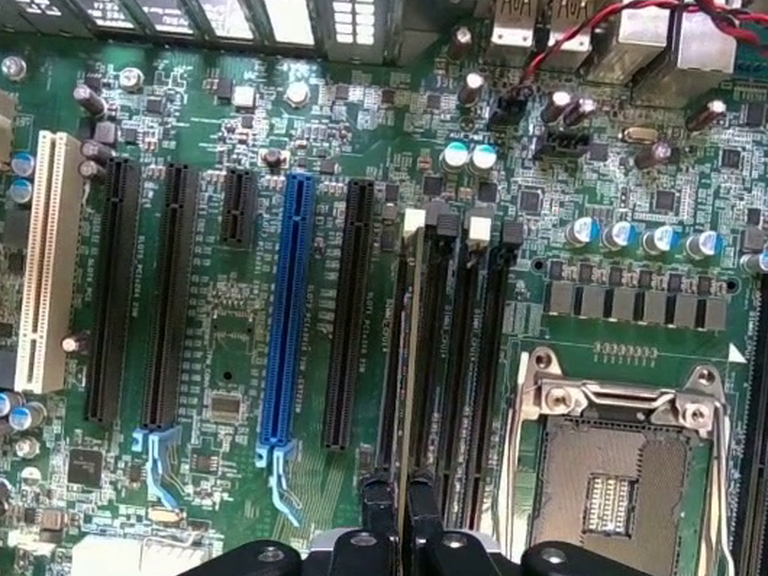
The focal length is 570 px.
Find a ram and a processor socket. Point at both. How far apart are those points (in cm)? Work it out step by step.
Ram: pixel (402, 358), depth ≈ 19.4 cm
Processor socket: pixel (612, 481), depth ≈ 19.5 cm
Gap across the image ≈ 8.4 cm
Depth gap = 19.5 − 19.4 = 0.1 cm
Distance = √(gap across the image² + depth gap²) = √(8.4² + 0.1²) = 8.4 cm
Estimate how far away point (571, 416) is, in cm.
19.3
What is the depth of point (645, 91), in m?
0.189
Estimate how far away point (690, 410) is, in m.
0.189
